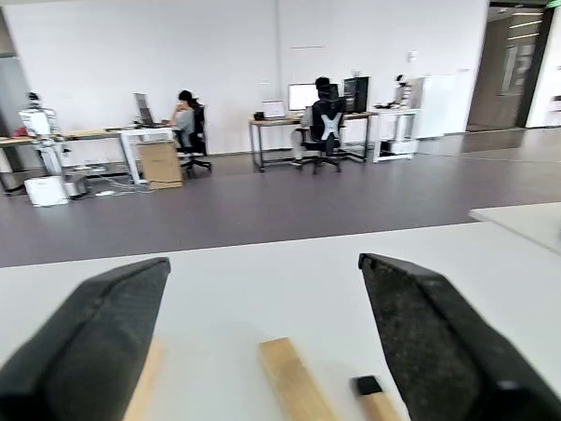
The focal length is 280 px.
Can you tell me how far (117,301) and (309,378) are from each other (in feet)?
0.645

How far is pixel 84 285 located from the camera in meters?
0.065

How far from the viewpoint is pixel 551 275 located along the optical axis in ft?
1.129

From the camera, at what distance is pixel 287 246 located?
44.2 cm

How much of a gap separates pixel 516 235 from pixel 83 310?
545 millimetres

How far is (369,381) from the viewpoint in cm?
22.5

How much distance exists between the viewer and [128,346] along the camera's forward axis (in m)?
0.069

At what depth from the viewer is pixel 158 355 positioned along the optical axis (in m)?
0.274

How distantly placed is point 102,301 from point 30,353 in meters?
0.015

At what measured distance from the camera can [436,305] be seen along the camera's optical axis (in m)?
0.061

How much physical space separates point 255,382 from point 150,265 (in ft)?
0.682

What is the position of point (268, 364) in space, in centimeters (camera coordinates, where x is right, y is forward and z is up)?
(-1.0, 23.0, -13.1)

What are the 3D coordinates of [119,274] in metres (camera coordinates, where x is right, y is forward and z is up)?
(-0.042, 0.072, -0.017)

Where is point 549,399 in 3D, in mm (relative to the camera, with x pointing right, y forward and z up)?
(43, 43, -30)

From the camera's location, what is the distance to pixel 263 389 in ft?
0.764

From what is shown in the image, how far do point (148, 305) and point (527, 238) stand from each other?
1.713ft

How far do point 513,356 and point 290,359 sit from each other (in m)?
0.210

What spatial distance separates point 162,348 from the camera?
280mm
